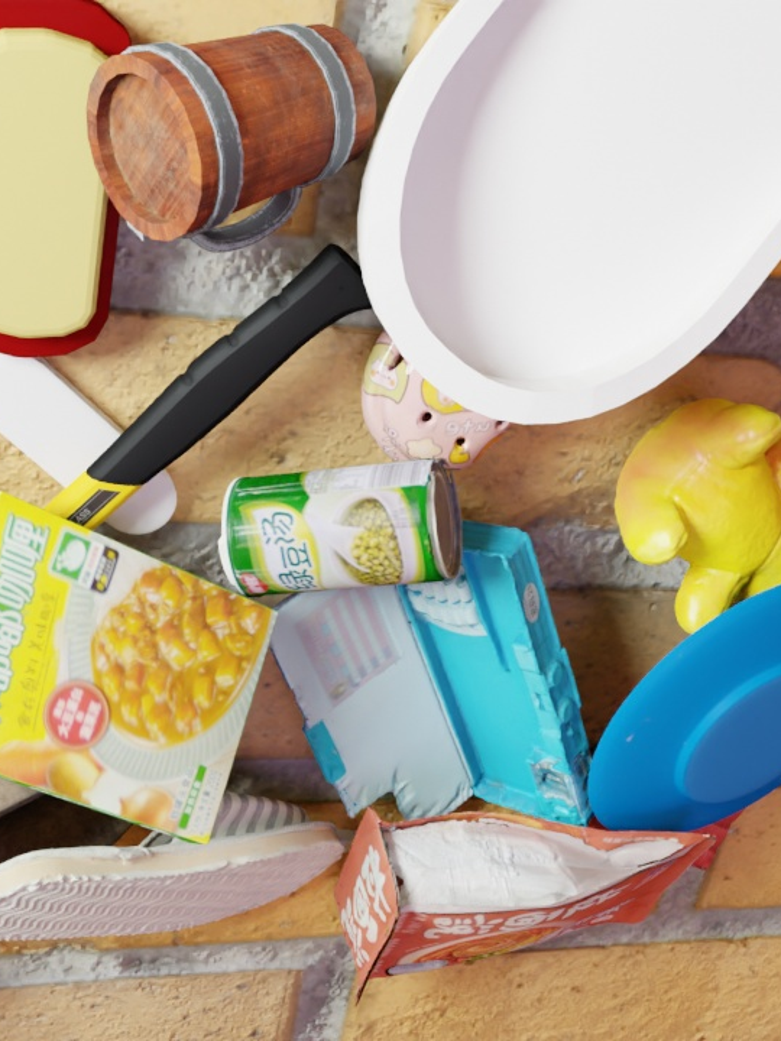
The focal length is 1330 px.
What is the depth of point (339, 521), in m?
0.686
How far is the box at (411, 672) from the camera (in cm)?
81.9
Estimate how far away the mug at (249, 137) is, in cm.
61.1
